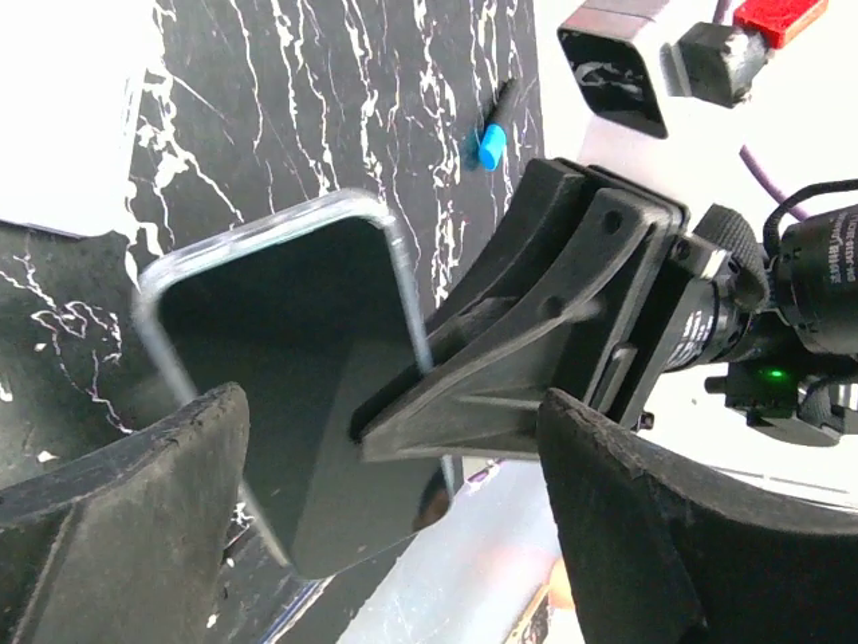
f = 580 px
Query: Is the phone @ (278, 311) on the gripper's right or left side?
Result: left
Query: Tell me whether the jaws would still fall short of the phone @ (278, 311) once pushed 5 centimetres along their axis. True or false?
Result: False
